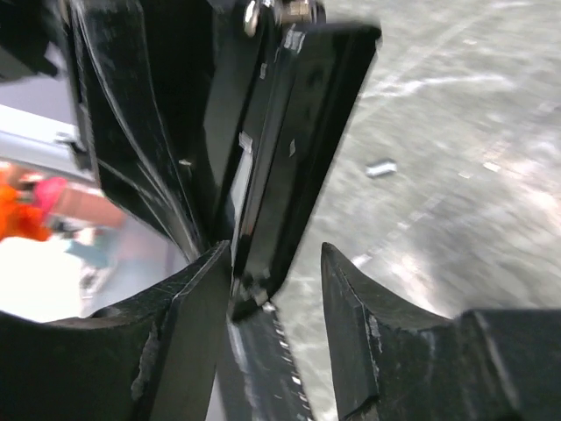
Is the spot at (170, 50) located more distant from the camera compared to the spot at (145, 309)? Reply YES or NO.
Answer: YES
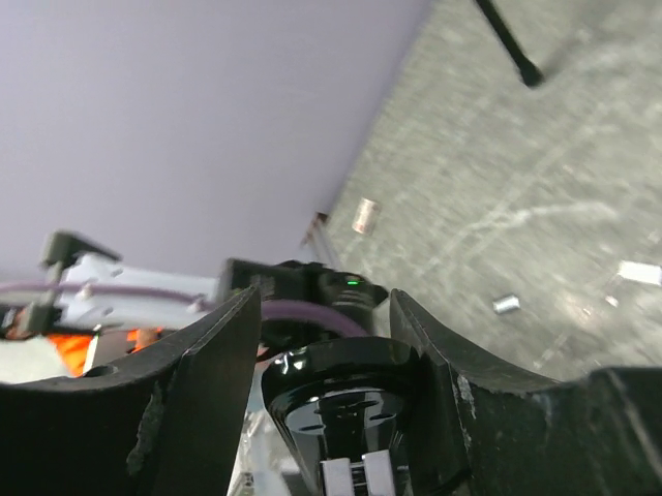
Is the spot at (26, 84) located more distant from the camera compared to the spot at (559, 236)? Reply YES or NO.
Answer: YES
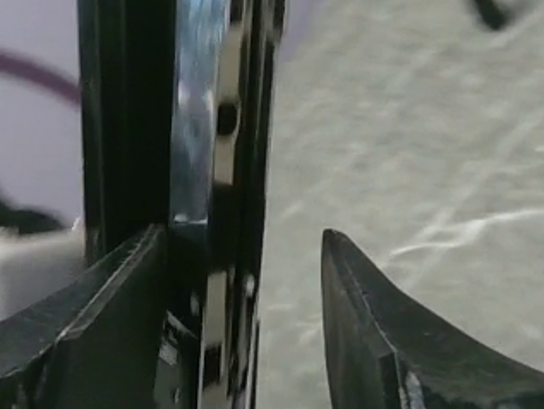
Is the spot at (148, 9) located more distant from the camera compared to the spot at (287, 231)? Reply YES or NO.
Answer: NO
